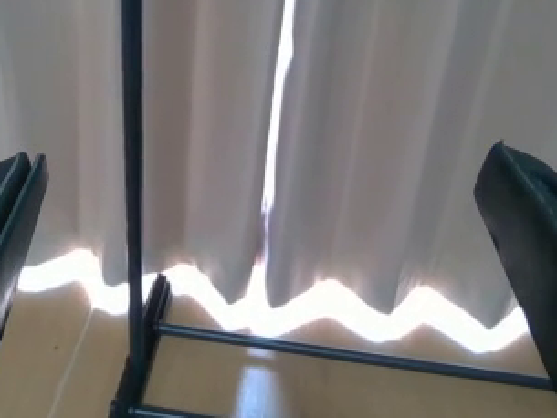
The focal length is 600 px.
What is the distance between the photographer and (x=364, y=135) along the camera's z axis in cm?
92.0

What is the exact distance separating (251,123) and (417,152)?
9.77 inches

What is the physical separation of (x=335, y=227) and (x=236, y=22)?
389 mm

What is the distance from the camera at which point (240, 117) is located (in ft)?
2.894

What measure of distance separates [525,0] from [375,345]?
585 millimetres

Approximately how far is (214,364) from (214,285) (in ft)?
0.492

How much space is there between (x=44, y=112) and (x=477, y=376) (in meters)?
0.813

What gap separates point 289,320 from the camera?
1076mm

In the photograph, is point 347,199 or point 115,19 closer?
point 115,19

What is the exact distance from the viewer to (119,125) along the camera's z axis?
872mm

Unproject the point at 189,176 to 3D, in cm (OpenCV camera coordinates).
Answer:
(-15.0, -5.7, 99.4)

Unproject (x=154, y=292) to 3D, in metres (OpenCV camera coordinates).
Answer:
(-0.224, 0.149, 1.069)

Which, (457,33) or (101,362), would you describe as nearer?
(457,33)

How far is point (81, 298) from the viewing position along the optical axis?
1.070 m

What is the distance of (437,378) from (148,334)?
1.567ft

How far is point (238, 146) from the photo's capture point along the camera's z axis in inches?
35.83

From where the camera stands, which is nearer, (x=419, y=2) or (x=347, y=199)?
(x=419, y=2)

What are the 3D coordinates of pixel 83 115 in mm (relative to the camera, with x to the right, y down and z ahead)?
(-306, -147, 911)

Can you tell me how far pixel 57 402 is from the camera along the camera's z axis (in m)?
0.907

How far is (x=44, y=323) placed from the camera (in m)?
1.017

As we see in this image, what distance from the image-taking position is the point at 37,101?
87.9 cm
